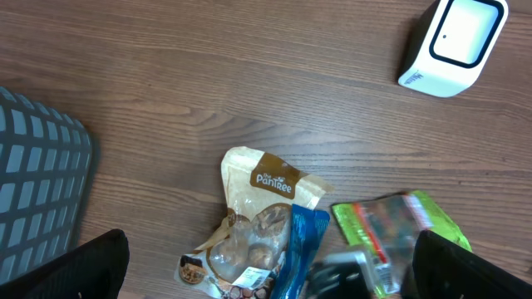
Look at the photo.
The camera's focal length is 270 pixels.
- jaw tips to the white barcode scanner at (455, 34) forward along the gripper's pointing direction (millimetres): 316
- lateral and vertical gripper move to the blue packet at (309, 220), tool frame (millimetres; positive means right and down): [60, 182]
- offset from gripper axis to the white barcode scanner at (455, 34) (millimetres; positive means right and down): [249, -55]
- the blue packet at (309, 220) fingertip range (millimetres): 296
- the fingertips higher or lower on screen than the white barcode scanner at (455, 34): lower
